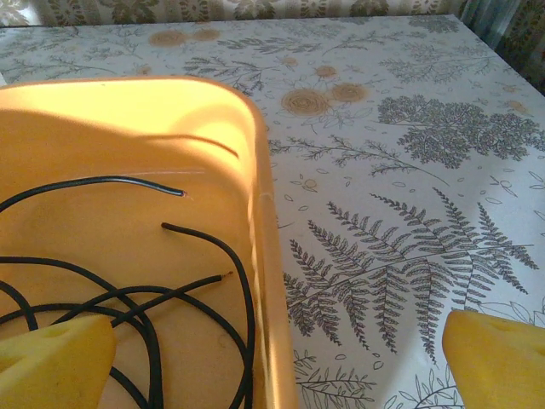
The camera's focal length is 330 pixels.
[request] How far does the hand need to go straight ahead to be even with the orange tray at 265,214?
[reply] The gripper's remaining advance to be level with the orange tray at 265,214 is 0.036 m.
[request] What lateral correction lines the TCP up with the orange tray at 265,214?
[reply] For the fingers to line up with the orange tray at 265,214, the hand should shift 0.004 m left.
